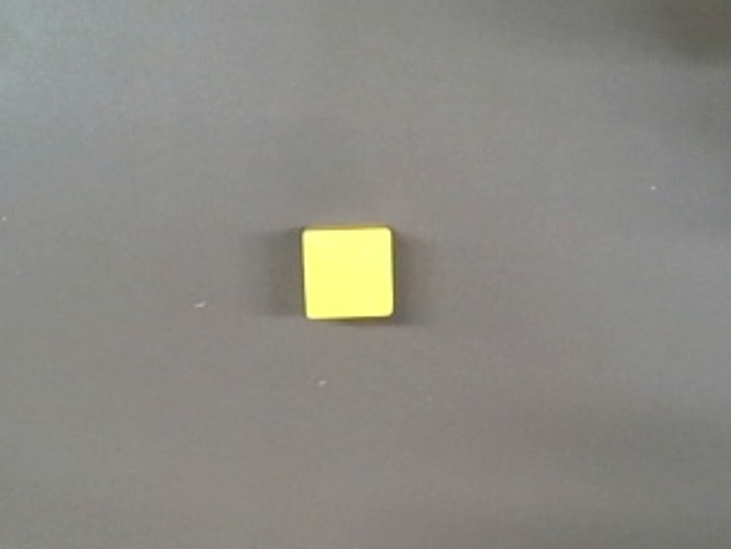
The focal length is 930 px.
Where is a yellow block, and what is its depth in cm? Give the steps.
Pixel: (351, 262)
Edges: (347, 228), (347, 317)
Span in the image = 317 - 228 = 89 px
Physical span: about 5.0 cm
Depth = focal length * physical span / span in the image = 930 * 5.0 / 89 = 52.2 cm
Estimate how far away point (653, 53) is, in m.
0.544
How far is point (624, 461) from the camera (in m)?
0.590
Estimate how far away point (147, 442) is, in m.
0.594
